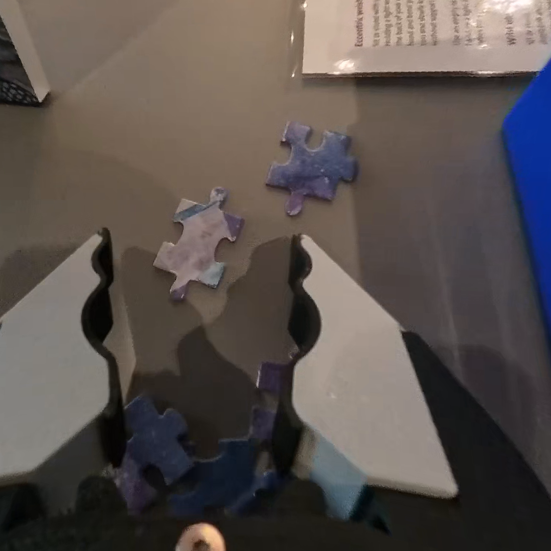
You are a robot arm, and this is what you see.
### Now find how far the surface at (315, 499) is from the surface at (490, 357). Round it. Don't use digits.
Eleven centimetres.

### Now find how far the surface at (225, 390) is from the surface at (273, 90). Round it. Don't use digits.
Thirteen centimetres.

### Now find how far the surface at (514, 184) is from the surface at (273, 487). Round it. Don't use digits.
Fourteen centimetres.

### Camera distance of the surface at (315, 499)? Round it. Don't use digits.
Six centimetres.

### What's the z-distance of the surface at (273, 487) from the camera? Round it. Don't use digits.
Fourteen centimetres.

